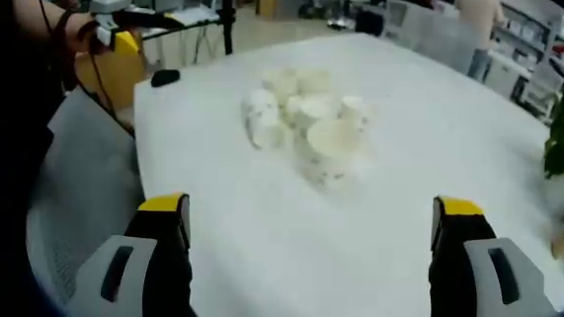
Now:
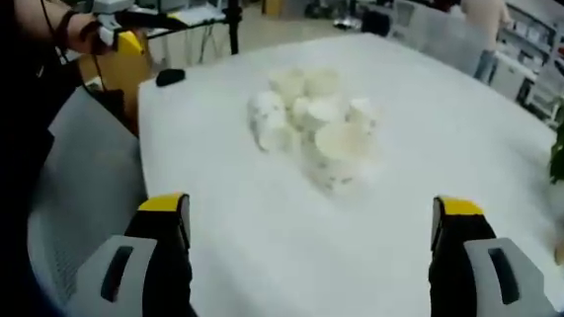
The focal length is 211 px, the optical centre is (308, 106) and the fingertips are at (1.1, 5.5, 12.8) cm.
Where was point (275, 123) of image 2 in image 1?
[268, 121]
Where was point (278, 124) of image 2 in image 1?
[271, 122]
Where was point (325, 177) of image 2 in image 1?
[318, 173]
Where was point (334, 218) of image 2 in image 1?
[327, 214]
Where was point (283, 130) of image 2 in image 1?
[277, 128]
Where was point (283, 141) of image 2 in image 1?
[277, 138]
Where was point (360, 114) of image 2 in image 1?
[351, 111]
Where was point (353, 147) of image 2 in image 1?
[345, 143]
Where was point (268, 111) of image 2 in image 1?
[261, 109]
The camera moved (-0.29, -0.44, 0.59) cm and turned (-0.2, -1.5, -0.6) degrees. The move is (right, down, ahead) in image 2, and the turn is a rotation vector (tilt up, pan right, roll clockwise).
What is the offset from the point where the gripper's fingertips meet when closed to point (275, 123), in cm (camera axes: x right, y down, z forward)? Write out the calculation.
In image 1: (268, 121)
Lens distortion: small
Without the rotation = (268, 121) rotated by (0.2, 1.5, 0.6) degrees = (274, 120)
Shift in y = 120 - 123 = -3 px, too small to triangulate
Estimated depth: about 32.6 cm
Right of the camera: about -5.2 cm
Down from the camera: about 2.8 cm
From the fingertips = (right, down, depth) - fingertips = (-5.2, 2.8, 32.6) - (1.1, 5.5, 12.8) = (-6.3, -2.7, 19.8) cm
Between the fingers? no
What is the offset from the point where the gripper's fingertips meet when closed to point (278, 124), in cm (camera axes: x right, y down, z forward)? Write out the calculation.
In image 1: (271, 122)
Lens distortion: small
Without the rotation = (271, 122) rotated by (0.2, 1.5, 0.6) degrees = (277, 121)
Shift in y = 121 - 124 = -3 px, too small to triangulate
Estimated depth: about 32.6 cm
Right of the camera: about -4.8 cm
Down from the camera: about 2.9 cm
From the fingertips = (right, down, depth) - fingertips = (-4.8, 2.9, 32.6) - (1.1, 5.5, 12.8) = (-5.9, -2.6, 19.8) cm
Between the fingers? no
